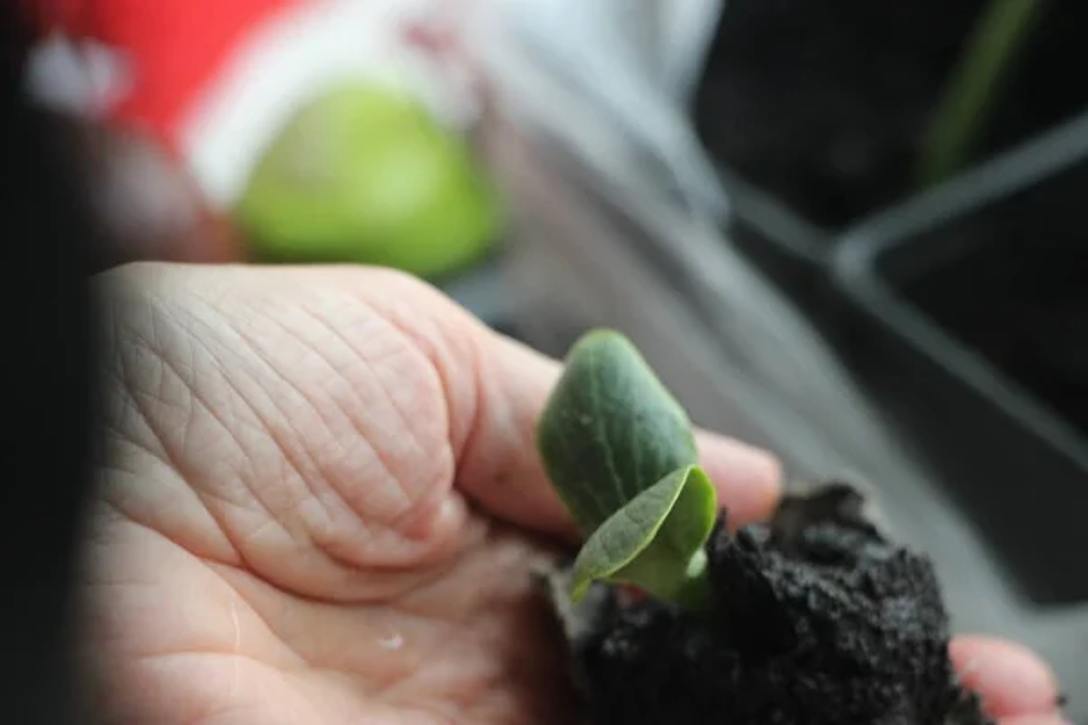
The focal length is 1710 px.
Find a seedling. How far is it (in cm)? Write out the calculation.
Location: (628, 472)
Edges: (584, 338), (675, 602)
Size in pixels = √((675 − 584)² + (602 − 338)²) = 279 px
Physical size ≈ 4.6 cm
Depth = focal length × physical size ÷ size in pixels = 1710 × 4.6 ÷ 279 = 28.2 cm
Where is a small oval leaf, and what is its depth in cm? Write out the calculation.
Location: (610, 430)
Edges: (593, 530), (617, 334)
Size in pixels = √((617 − 593)² + (530 − 334)²) = 197 px
Physical size ≈ 3.3 cm
Depth = focal length × physical size ÷ size in pixels = 1710 × 3.3 ÷ 197 = 28.6 cm
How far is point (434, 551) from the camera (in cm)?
30.4
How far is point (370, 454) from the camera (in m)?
0.285
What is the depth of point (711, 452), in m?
0.330
